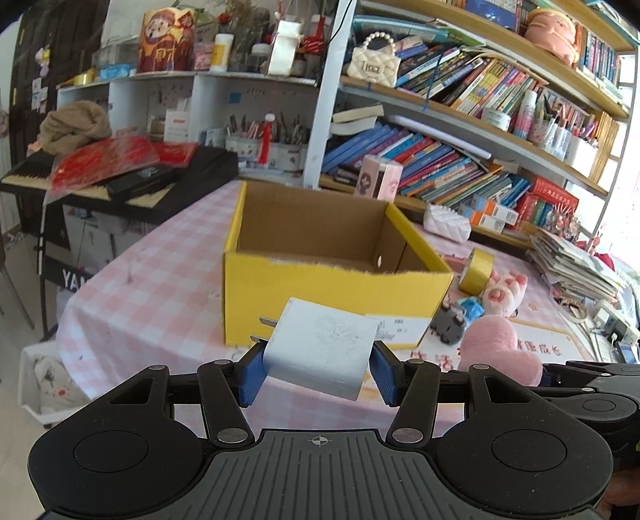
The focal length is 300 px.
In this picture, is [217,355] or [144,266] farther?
[144,266]

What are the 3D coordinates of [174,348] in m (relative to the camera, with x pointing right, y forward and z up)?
(-0.158, 0.287, -0.078)

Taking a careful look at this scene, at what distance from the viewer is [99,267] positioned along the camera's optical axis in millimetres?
1081

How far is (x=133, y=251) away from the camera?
0.409 metres

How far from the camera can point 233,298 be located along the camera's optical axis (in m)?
0.271

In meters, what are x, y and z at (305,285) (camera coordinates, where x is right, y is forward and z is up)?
(-0.016, 0.278, -0.009)

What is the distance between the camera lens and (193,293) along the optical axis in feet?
1.192

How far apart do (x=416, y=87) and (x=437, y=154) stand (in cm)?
20.0

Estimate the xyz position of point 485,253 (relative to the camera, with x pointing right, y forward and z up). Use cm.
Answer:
(29.7, 48.2, 4.1)

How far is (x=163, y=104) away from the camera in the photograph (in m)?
0.941

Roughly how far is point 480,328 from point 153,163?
753mm

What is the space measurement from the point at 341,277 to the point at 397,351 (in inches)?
5.52

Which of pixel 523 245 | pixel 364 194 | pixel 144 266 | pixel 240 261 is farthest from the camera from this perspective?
pixel 523 245

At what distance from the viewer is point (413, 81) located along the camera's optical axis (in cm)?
63.4

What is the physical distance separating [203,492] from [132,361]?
0.348 metres

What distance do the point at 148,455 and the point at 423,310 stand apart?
1.030 ft

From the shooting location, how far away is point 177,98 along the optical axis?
36.48 inches

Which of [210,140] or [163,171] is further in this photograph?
[210,140]

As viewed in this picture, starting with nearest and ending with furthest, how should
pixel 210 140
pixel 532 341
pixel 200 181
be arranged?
1. pixel 532 341
2. pixel 200 181
3. pixel 210 140

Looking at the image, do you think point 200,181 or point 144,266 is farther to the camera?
point 200,181

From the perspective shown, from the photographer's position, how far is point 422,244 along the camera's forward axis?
0.361 m

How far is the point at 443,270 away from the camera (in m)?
0.316

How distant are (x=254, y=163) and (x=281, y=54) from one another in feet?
1.191
